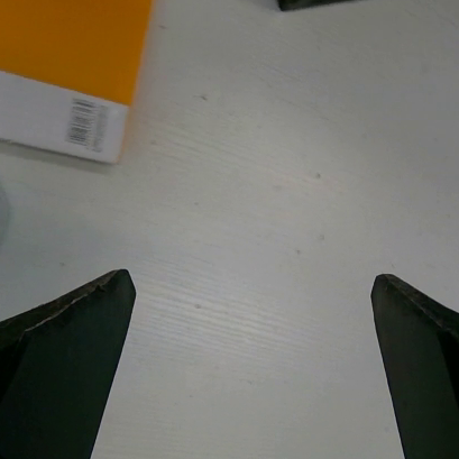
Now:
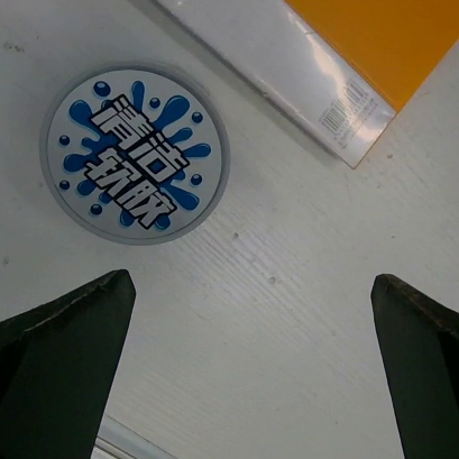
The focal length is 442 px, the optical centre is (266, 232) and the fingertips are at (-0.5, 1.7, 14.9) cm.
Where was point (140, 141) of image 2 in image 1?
out of view
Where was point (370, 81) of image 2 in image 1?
[90, 93]
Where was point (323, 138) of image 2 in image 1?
[77, 152]
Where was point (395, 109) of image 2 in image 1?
[126, 104]
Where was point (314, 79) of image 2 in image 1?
[42, 111]
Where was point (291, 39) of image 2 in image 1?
[4, 90]
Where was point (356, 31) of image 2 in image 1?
[57, 61]
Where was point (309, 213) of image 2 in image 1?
[113, 217]
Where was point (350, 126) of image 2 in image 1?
[95, 133]
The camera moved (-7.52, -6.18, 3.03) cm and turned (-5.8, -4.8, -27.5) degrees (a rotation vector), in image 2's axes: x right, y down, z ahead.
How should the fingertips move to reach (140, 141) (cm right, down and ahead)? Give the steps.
In image 1: out of view, so can't triangulate
Estimated depth: about 17.7 cm
Right of the camera = (x - centre x) * depth / focal length = (140 - 266) * 17.7 / 442 = -5.0 cm
Down from the camera = (y - centre y) * depth / focal length = (141 - 232) * 17.7 / 442 = -3.6 cm
From the fingertips = (right, down, depth) - fingertips = (-5.0, -3.6, 17.7) - (-0.5, 1.7, 14.9) = (-4.5, -5.3, 2.8) cm
Would closing now pinch that exact spot? no
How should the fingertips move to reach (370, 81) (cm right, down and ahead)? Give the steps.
In image 1: (90, 93)
Lens distortion: small
With the camera's turn undone = (90, 93) rotated by (5.8, 4.8, 27.5) degrees = (219, -12)
Disparity in x = 219 - 370 = -151 px
Pixels from centre = 219 - 266 = -47 px
Depth = (focal length * move right - pixels from centre * move ahead) / disparity = (442 * (-7.52) - (-47) * 3.03) / (-151) = (-3323.84 - (-142.41)) / (-151) = -3181.43 / (-151) = 21.1 cm
Right of the camera = (x - centre x) * depth / focal length = (370 - 266) * 21.1 / 442 = 5.0 cm
Down from the camera = (y - centre y) * depth / focal length = (81 - 232) * 21.1 / 442 = -7.2 cm
From the fingertips = (right, down, depth) - fingertips = (5.0, -7.2, 21.1) - (-0.5, 1.7, 14.9) = (5.5, -8.9, 6.2) cm
Would closing now pinch that exact spot? no
